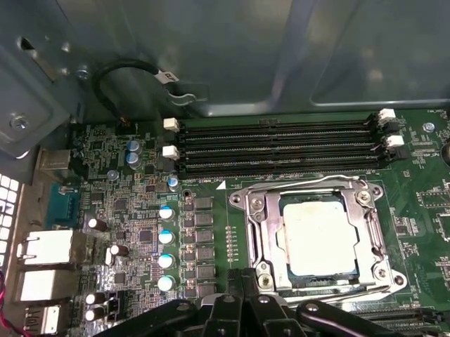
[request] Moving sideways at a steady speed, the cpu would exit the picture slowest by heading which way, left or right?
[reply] Left
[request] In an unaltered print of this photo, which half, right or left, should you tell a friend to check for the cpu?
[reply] Right
